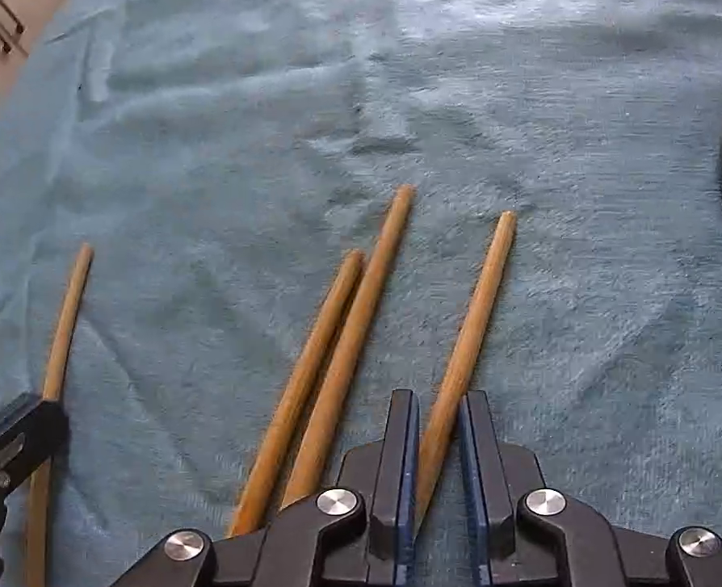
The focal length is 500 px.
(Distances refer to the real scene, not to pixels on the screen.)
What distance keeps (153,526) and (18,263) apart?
0.481 ft

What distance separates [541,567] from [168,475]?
0.390 feet

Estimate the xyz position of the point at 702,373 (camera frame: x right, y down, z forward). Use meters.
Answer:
(0.090, 0.023, 0.109)

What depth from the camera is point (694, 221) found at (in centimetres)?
12.3

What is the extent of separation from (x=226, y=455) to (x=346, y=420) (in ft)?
0.130

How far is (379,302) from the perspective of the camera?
5.60 inches

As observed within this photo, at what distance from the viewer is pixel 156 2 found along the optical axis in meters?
0.253

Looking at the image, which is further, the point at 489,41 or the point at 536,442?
the point at 489,41

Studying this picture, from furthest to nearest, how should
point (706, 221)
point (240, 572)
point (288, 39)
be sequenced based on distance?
point (288, 39)
point (706, 221)
point (240, 572)

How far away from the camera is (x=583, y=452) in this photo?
0.112 meters

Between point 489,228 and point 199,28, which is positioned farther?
point 199,28

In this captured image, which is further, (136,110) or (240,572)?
(136,110)

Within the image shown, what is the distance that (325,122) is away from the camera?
17.2 cm

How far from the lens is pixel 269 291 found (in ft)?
0.504

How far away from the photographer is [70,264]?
18.6 centimetres

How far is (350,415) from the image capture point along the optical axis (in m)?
0.133

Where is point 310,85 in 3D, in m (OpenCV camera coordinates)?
(-0.022, -0.081, 0.182)

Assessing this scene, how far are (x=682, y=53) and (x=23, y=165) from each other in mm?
329

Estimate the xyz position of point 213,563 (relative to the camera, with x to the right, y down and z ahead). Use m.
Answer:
(-0.024, 0.042, 0.067)

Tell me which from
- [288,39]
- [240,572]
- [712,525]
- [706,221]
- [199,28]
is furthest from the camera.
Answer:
[199,28]

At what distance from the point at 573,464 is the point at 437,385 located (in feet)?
0.137

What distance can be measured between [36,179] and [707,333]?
29.9 centimetres

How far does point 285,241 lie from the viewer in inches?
6.23
